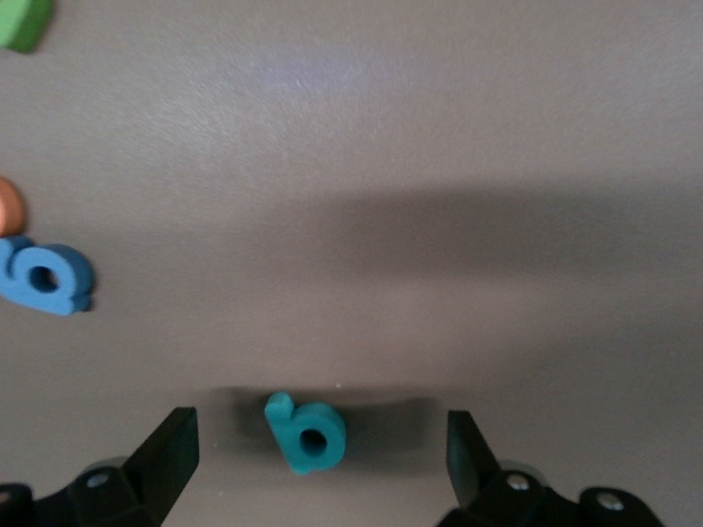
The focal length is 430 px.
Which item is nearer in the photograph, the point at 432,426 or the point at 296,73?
the point at 296,73

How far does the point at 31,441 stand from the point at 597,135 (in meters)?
0.243

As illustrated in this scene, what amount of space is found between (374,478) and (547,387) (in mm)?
75

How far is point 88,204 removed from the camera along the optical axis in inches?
5.91

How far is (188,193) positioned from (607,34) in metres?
0.142

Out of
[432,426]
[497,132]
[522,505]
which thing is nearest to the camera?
[522,505]

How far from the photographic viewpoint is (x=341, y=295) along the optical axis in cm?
15.1

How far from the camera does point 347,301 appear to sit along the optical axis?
151mm

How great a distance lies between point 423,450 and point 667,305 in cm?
10.0

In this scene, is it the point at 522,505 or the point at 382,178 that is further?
the point at 382,178

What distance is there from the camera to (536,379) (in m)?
0.152

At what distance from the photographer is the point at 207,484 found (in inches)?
6.81

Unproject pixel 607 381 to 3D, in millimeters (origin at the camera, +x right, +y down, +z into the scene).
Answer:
(91, 42, 151)

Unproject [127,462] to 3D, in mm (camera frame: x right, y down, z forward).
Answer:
(-61, 54, 114)

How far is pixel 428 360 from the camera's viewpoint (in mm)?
154

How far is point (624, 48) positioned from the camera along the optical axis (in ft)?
0.417

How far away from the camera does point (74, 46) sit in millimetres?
139

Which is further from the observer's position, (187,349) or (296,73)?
(187,349)

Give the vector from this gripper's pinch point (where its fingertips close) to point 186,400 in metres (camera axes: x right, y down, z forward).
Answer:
(-0.055, -0.007, 0.001)

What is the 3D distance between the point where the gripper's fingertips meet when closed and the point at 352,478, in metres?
0.027

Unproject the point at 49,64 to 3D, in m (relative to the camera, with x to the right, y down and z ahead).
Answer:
(-0.101, -0.067, 0.140)

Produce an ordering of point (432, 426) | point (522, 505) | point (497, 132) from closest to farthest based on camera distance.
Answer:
point (522, 505) → point (497, 132) → point (432, 426)

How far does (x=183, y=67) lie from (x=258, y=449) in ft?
0.466

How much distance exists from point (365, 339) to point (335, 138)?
7.1 cm

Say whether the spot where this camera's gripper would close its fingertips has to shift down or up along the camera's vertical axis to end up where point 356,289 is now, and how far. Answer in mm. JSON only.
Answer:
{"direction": "up", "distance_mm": 51}

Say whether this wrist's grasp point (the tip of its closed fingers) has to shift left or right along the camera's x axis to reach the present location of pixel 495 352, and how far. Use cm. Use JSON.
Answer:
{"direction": "right", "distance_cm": 6.1}

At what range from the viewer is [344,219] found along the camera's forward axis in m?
0.145
